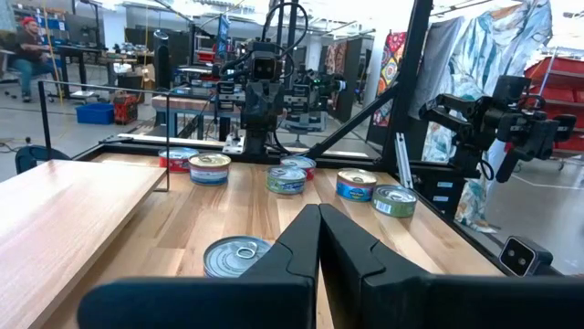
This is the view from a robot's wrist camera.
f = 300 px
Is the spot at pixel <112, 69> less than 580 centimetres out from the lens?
yes
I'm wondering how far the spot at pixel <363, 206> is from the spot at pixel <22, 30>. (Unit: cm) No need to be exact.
531 centimetres
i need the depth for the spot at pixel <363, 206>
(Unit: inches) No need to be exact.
23 inches
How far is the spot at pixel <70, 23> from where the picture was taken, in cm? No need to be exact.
395 centimetres
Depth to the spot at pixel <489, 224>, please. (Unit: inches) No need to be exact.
97 inches
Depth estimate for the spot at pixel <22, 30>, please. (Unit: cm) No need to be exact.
387 centimetres
